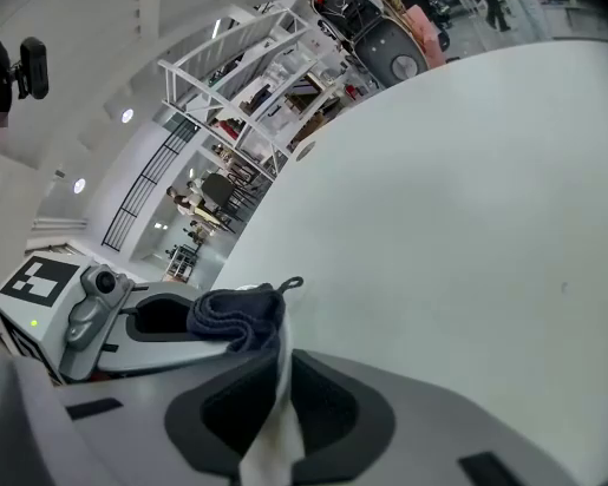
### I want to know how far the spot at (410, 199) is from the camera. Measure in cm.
Around 13.4 centimetres

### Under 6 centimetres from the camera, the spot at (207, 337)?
Nope

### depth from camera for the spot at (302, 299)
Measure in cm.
Around 15.9 centimetres

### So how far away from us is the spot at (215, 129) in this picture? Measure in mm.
Around 1795 millimetres

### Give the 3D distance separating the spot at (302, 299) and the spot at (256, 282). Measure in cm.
Around 10.4 centimetres

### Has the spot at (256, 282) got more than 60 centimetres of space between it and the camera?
Nope

